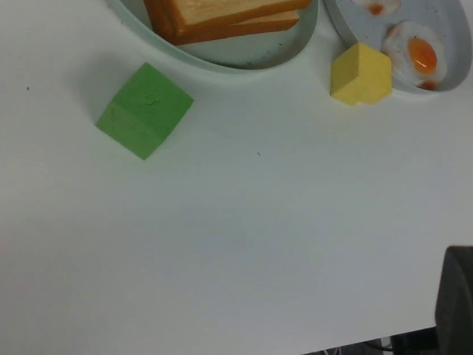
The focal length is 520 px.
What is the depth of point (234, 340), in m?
0.30
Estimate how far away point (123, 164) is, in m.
0.30
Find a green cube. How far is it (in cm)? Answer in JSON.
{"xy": [145, 110], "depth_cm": 28.4}
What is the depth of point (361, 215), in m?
0.40
